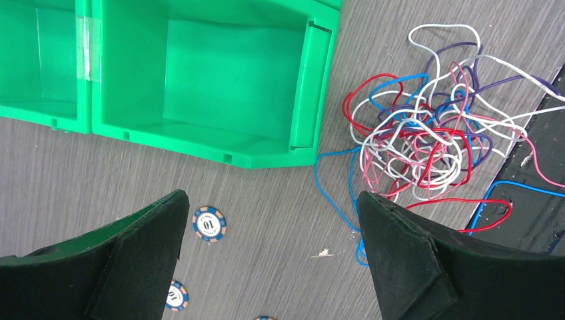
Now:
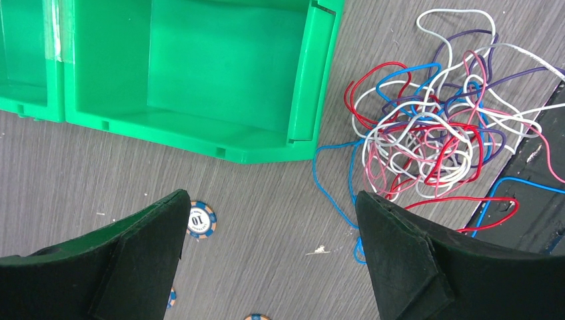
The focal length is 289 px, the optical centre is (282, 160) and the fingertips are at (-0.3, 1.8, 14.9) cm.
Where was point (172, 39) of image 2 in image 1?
[186, 57]
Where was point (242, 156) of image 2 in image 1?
[246, 161]
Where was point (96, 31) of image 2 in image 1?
[120, 53]
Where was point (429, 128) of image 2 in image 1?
[418, 134]
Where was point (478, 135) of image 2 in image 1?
[465, 139]
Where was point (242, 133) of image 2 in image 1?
[248, 142]
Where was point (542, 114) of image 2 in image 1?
[533, 119]
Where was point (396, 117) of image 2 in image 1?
[392, 124]
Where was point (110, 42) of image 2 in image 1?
[131, 62]
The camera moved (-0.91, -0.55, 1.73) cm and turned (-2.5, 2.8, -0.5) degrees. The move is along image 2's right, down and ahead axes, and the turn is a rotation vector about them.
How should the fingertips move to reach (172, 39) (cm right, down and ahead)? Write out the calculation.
Same point in image 1: (186, 57)
Lens distortion: small
Without the rotation = (186, 57) rotated by (2.5, -2.8, 0.5) degrees = (169, 40)
Parallax in x = 169 - 172 = -3 px, too small to triangulate
Estimated depth ≈ 25.7 cm
Right of the camera ≈ -9.9 cm
Down from the camera ≈ -10.9 cm
From the fingertips = (right, down, depth) - fingertips = (-9.9, -10.9, 25.7) - (-0.3, 1.8, 14.9) = (-9.6, -12.7, 10.8) cm
Between the fingers? no
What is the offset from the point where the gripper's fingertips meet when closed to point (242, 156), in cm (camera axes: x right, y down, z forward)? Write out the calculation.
Same point in image 1: (246, 161)
Lens distortion: small
Without the rotation = (246, 161) rotated by (2.5, -2.8, 0.5) degrees = (232, 148)
Parallax in x = 232 - 242 = -10 px
Pixels from centre = 232 - 282 = -50 px
Depth = (focal length × move right - pixels from centre × move ahead) / parallax = (289 × (-0.91) - (-50) × 1.73) / (-10) = (-262.99 - (-86.5)) / (-10) = -176.49 / (-10) = 17.6 cm
Right of the camera = (x - centre x) × depth / focal length = (242 - 282) × 17.6 / 289 = -2.4 cm
Down from the camera = (y - centre y) × depth / focal length = (156 - 160) × 17.6 / 289 = -0.2 cm
From the fingertips = (right, down, depth) - fingertips = (-2.4, -0.2, 17.6) - (-0.3, 1.8, 14.9) = (-2.1, -2.0, 2.7) cm
Between the fingers? no
